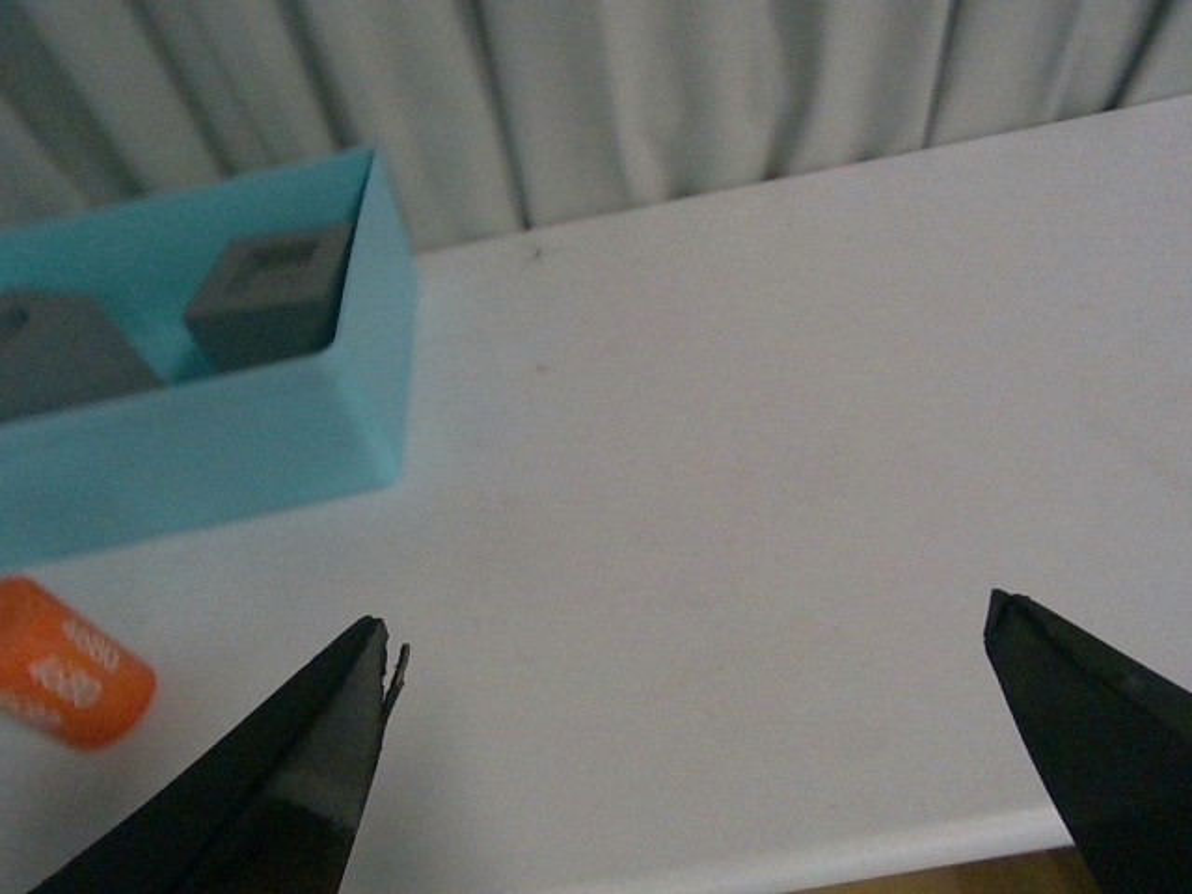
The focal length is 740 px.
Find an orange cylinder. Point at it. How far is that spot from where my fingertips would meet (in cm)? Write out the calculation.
Where the fingertips would meet: pixel (655, 622), depth ~ 10.0 cm
Orange cylinder: pixel (71, 684), depth ~ 31.8 cm
Forward = object depth - fingertip depth = 31.8 - 10.0 = 21.8 cm
Right of the fingertips ~ -23.5 cm
Down from the fingertips ~ 7.6 cm
Total distance = sqrt(forward**2 + right**2 + down**2) = sqrt(21.8**2 + (-23.5)**2 + 7.6**2) = 32.9 cm
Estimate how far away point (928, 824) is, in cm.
27.2
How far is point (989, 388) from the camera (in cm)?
41.6
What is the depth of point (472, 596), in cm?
37.5
